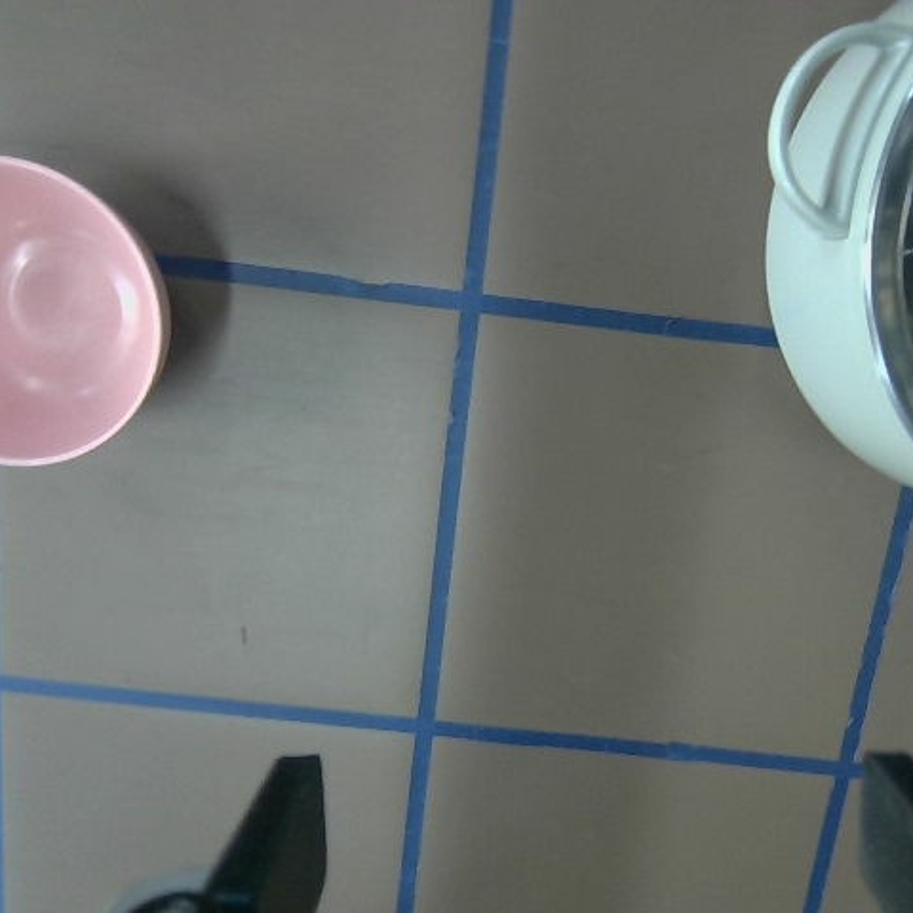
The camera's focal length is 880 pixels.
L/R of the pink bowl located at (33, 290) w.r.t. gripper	Left
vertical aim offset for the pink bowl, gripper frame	Up by 4.4 inches
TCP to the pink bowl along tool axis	10.8 inches
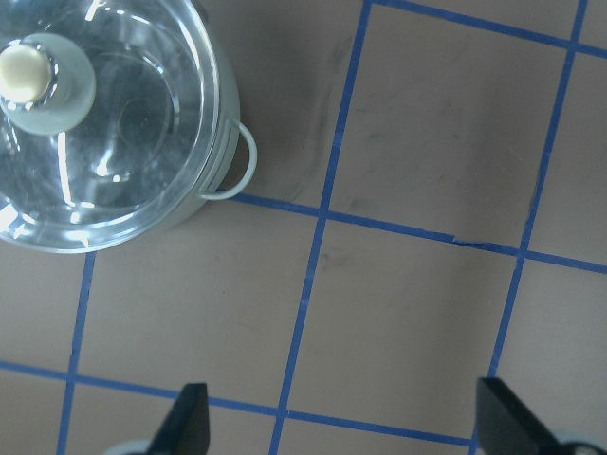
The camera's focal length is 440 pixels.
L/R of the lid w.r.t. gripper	Left
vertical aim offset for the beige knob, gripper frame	Up by 5.7 inches
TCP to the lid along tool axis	8.9 inches
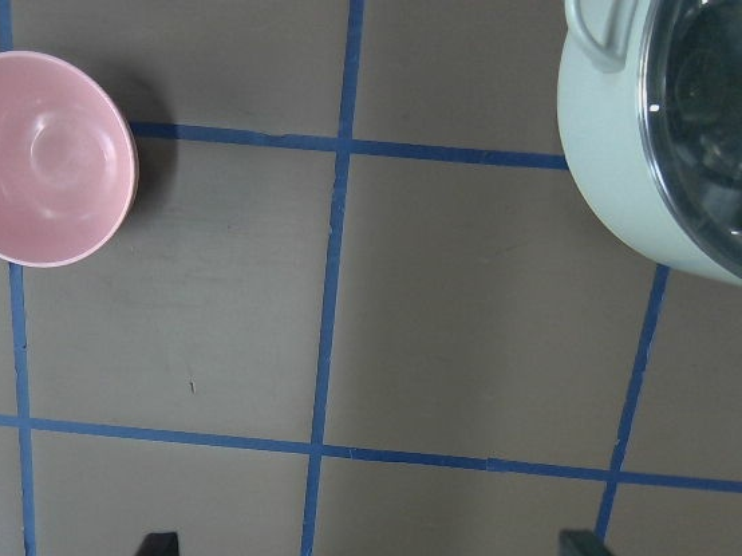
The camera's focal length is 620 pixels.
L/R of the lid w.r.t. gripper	Right
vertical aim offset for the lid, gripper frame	Up by 6.9 inches
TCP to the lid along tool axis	6.8 inches
